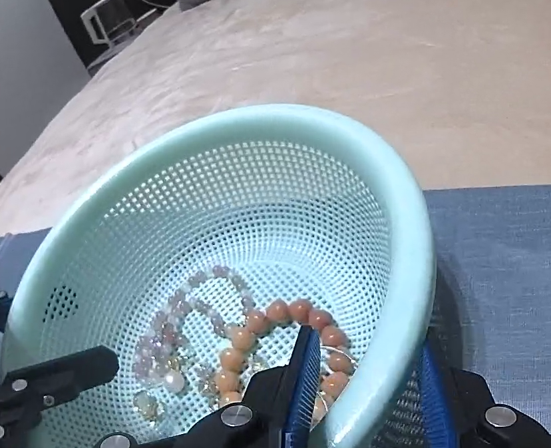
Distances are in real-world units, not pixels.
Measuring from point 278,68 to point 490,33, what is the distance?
23.2 centimetres

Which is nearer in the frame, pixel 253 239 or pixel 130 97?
pixel 253 239

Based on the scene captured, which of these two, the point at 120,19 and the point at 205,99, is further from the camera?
the point at 120,19

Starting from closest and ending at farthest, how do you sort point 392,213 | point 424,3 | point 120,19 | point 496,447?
point 496,447 → point 392,213 → point 424,3 → point 120,19

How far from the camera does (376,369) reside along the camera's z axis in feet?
0.31

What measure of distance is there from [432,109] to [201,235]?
0.605 ft

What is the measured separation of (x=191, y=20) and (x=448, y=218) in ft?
3.20

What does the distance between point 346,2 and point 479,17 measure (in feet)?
0.81

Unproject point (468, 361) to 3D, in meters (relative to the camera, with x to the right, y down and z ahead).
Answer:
(0.079, 0.058, 0.150)

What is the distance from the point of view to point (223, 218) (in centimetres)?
24.1

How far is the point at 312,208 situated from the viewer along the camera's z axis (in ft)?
0.69

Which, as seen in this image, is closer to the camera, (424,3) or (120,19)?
(424,3)

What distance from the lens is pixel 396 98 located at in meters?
0.30

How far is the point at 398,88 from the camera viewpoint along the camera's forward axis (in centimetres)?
31.4

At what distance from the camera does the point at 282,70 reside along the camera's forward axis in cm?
43.3

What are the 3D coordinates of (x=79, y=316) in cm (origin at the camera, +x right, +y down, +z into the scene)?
(-11.5, 5.0, 21.2)

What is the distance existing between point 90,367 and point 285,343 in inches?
3.64

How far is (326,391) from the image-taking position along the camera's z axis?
0.16 metres

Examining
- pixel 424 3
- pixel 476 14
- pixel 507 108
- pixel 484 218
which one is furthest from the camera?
pixel 424 3

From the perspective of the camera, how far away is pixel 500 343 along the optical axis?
0.484 ft

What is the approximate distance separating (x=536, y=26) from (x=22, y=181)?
31.24 inches

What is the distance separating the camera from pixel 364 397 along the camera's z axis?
0.09 metres

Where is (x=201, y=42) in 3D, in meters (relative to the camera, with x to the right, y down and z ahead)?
(-0.151, -0.335, 0.707)
